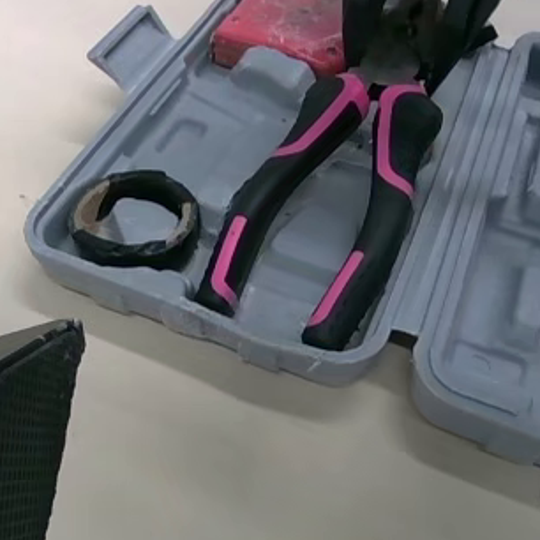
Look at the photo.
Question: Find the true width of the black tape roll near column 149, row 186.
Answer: 4.2 cm

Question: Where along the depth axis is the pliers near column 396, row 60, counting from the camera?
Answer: 25.0 cm

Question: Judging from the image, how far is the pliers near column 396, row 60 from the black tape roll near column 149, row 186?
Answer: 10.0 cm

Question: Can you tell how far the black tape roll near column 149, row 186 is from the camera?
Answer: 23.7 cm

